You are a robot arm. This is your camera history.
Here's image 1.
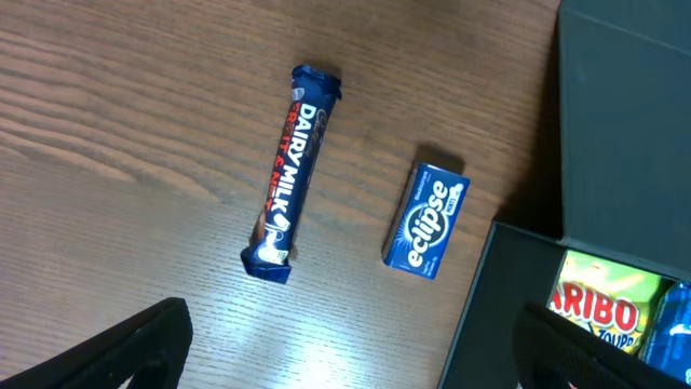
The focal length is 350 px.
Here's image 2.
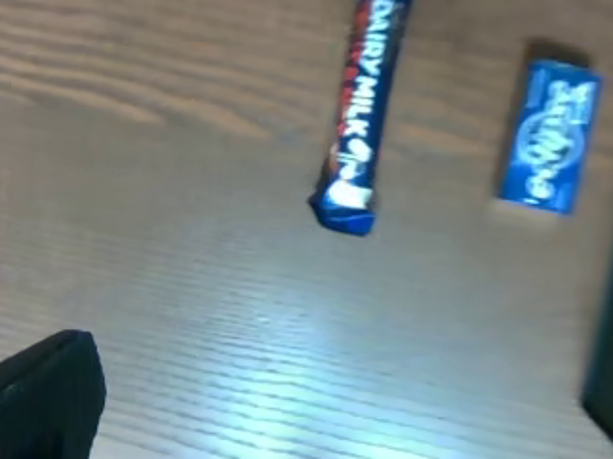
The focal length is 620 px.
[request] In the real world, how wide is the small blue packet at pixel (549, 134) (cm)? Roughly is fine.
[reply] 4
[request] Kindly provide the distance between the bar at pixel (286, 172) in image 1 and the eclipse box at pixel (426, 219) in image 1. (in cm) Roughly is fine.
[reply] 10
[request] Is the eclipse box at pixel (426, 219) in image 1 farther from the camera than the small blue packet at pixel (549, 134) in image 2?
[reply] no
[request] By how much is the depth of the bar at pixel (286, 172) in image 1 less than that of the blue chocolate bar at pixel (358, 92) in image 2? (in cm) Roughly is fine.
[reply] 9
